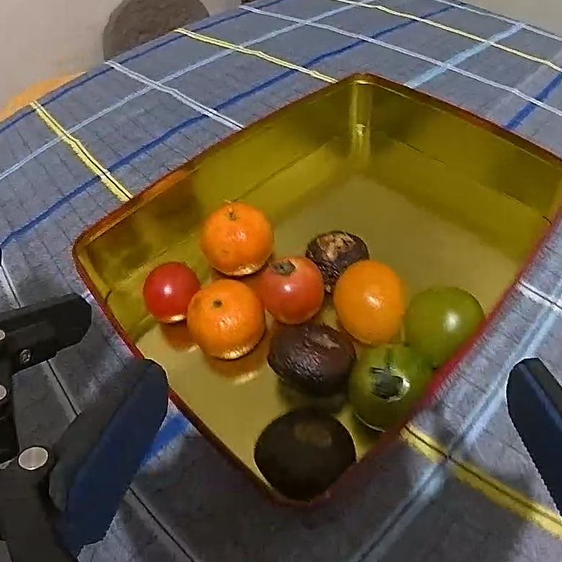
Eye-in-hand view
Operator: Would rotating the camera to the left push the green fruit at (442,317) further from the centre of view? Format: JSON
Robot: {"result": "yes"}
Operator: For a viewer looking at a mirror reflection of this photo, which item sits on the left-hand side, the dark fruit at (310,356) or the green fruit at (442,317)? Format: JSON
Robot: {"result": "the green fruit"}
